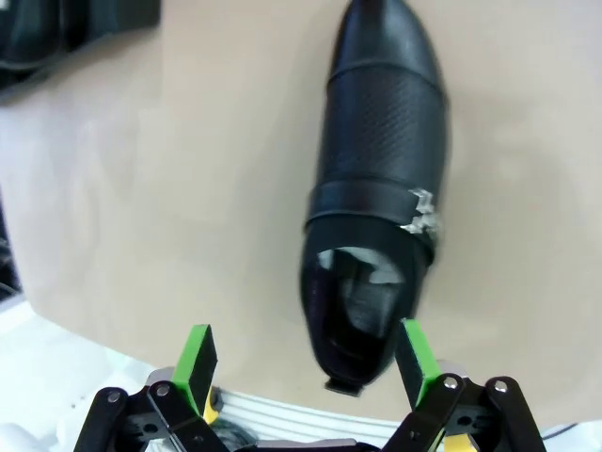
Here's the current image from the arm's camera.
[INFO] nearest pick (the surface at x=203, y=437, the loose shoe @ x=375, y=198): The surface at x=203, y=437.
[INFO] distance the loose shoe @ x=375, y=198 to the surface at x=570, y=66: 8 inches.
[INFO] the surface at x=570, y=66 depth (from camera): 7 inches.
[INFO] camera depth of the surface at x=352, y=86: 8 inches.
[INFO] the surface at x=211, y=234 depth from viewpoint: 13 inches.
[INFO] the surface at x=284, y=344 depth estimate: 13 inches.
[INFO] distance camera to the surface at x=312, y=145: 10 inches.
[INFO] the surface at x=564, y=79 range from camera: 7 inches.
